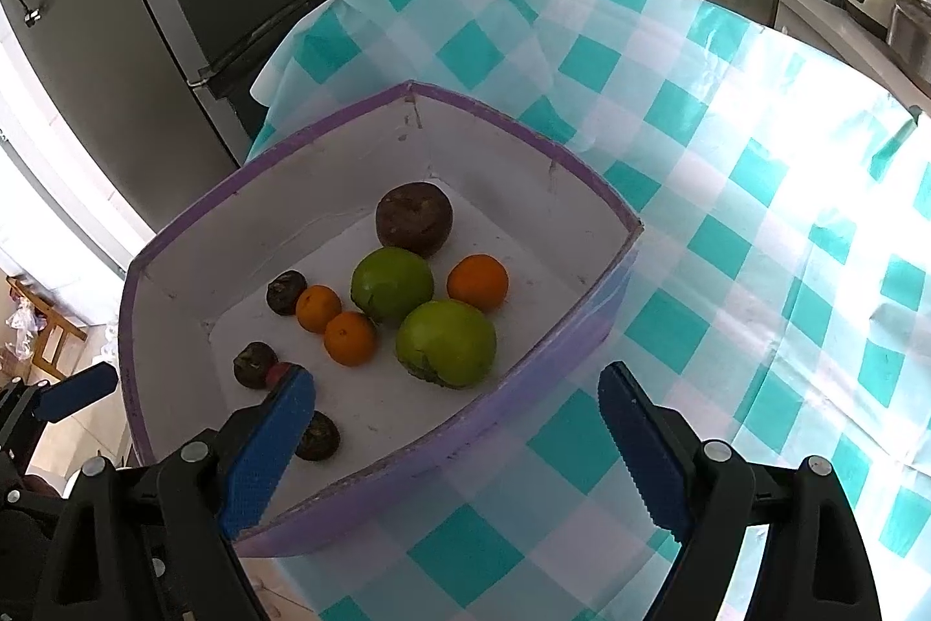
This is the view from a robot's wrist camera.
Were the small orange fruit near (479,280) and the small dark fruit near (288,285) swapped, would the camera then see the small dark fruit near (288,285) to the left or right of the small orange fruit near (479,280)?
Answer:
Right
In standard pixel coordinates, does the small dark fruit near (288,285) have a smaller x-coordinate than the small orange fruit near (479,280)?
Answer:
Yes
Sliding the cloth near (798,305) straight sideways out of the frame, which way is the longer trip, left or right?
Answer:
Left
